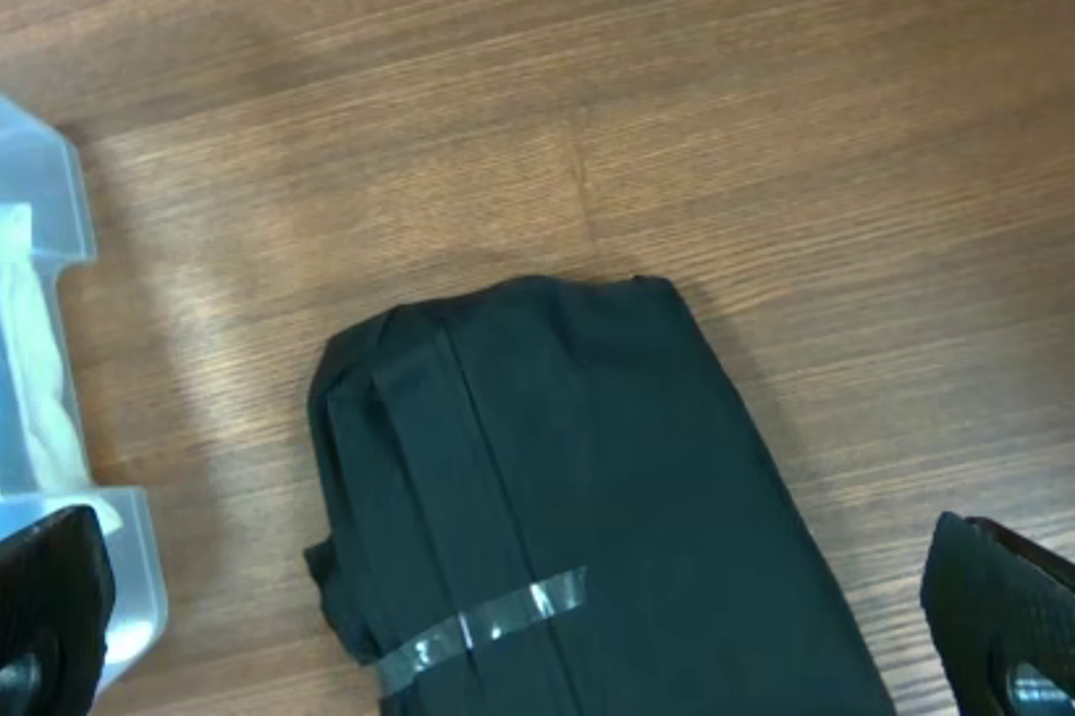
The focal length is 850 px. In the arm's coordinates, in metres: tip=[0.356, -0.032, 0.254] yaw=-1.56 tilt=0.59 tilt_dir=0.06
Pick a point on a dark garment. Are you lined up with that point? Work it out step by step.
Dark garment: pixel (536, 439)
Spot straight below the gripper: (561, 430)
Gap right in the picture ≈ -0.009 m
Gap up in the picture ≈ -0.004 m
Picture right, in the arm's axes = (cos(yaw), sin(yaw)) = (cos(-1.56), sin(-1.56)) = (0.011, -1.000)
Picture up, in the arm's axes = (-sin(yaw), cos(yaw)) = (1.000, 0.011)
Move = gap right × picture right + gap up × picture up = -0.009 × (0.011, -1.000) + (-0.004) × (1.000, 0.011) = (-0.004, 0.009) m
Goal = tip + move = (0.356, -0.032) + (-0.004, 0.009) = (0.352, -0.023) m
Length of the move = √((-0.004)² + 0.009²) = 0.010 m
Lined up (within 0.02 m)? 0.010 < 0.02, so yes
